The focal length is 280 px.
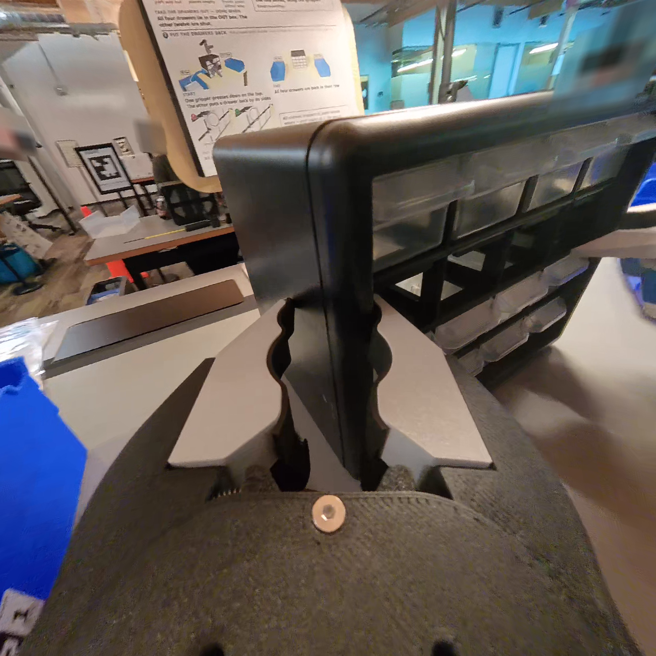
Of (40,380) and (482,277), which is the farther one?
(40,380)

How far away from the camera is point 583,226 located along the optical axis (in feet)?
0.714

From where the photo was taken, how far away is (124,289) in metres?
1.686

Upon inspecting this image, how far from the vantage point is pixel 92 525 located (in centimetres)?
5.2

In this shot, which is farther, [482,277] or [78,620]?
[482,277]

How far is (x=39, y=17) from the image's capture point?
399.2cm

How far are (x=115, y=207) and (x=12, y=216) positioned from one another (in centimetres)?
157.6

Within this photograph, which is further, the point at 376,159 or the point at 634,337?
the point at 634,337

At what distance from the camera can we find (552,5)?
4.893 m

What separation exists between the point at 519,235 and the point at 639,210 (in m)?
0.106

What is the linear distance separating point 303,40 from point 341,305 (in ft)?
1.742

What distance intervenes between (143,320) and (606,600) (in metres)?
0.503

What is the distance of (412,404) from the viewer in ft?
0.250

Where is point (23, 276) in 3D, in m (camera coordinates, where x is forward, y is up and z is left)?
(3.004, 0.557, 3.324)

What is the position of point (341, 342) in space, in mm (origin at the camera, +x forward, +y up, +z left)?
(125, -6, -6)

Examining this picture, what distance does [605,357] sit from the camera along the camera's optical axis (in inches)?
10.85

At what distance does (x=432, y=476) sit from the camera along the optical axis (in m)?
0.063

